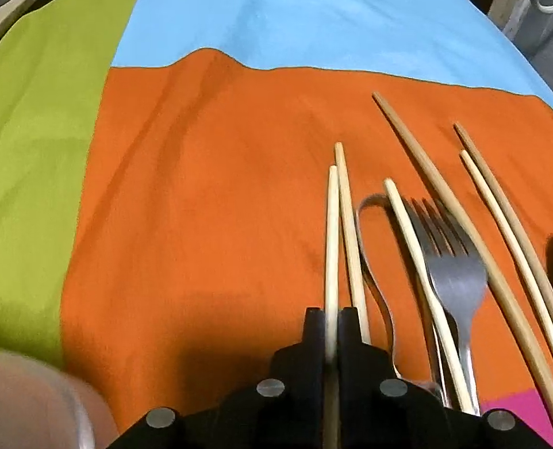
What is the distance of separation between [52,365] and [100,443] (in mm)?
45

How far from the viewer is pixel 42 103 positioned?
17.4cm

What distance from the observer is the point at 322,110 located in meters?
0.18

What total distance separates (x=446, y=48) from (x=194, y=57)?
0.18 meters

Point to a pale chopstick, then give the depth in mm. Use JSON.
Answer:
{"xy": [332, 242], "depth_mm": 138}

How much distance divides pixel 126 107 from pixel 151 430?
0.519 feet

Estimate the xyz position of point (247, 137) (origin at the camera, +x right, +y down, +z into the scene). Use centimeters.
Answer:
(-1.4, -4.2, 16.5)

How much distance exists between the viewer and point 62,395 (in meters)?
0.09

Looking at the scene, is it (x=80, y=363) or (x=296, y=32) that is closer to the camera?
(x=80, y=363)

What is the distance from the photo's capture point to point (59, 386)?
0.09 metres

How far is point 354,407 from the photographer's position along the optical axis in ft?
0.24

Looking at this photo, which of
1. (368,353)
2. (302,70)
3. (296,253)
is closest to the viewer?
(368,353)

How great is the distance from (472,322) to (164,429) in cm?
11.9

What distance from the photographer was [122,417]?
0.11 m

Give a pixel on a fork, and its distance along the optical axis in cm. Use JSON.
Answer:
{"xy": [454, 271], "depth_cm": 12.1}

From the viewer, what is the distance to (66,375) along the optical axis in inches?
4.13

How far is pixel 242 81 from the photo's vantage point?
185mm

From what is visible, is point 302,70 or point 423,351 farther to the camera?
point 302,70

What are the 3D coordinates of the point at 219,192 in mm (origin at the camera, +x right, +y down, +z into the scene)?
(-25, -13, 149)
